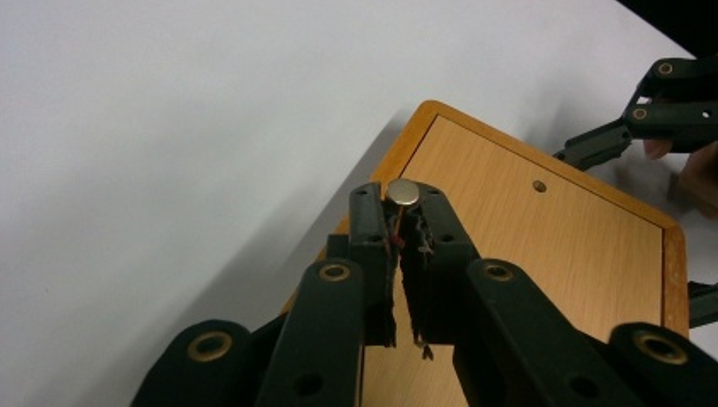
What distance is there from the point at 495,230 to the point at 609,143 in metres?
0.085

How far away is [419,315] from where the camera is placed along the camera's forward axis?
76 millimetres

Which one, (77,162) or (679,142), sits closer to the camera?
(77,162)

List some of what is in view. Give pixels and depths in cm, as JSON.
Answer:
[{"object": "small round metal disc", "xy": [404, 193], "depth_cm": 8.6}]

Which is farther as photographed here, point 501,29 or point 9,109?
point 501,29

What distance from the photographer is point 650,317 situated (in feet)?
0.395

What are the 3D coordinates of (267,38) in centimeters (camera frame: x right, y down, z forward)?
(-4.4, -8.0, 17.7)

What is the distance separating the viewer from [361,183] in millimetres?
158

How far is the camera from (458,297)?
71 mm

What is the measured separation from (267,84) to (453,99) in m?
0.099

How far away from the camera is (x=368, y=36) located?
202 millimetres

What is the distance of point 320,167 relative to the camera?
0.508ft

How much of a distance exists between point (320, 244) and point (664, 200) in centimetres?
22.0

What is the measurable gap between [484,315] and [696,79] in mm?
175

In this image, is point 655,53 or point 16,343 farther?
point 655,53

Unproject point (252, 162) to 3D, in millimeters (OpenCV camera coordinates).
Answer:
(-42, -16, 145)

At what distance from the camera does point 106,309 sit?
0.109 metres

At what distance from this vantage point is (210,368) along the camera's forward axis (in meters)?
0.051
